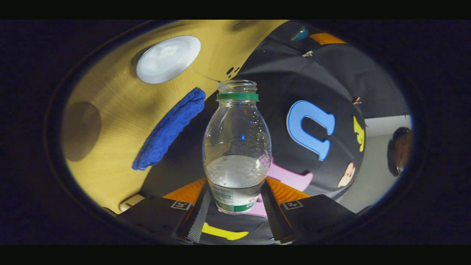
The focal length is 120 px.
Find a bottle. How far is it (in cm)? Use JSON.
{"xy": [236, 141], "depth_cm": 8.5}
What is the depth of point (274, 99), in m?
0.479
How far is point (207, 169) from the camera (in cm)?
9.9
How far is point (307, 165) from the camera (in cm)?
45.8
